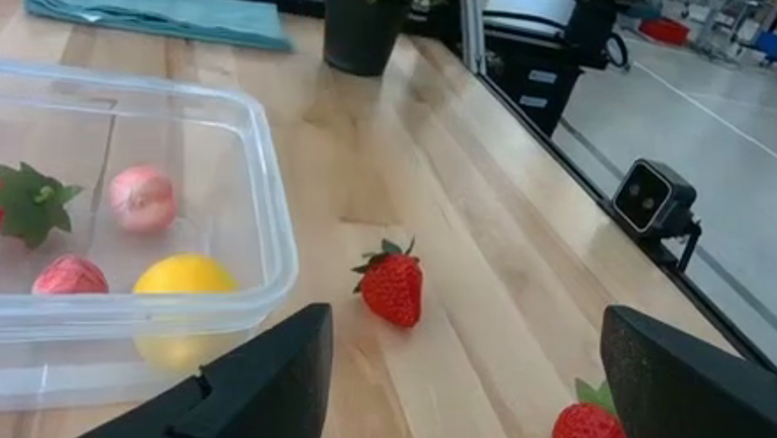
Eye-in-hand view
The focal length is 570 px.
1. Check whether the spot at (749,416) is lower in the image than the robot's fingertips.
yes
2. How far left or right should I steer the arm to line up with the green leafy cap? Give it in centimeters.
left 19.5
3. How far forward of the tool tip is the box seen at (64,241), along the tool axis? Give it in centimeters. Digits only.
16.4
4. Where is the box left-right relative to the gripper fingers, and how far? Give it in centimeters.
left 18.6
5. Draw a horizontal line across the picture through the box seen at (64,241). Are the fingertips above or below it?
below
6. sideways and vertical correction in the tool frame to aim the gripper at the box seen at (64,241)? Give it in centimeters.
left 18.6, then down 4.6
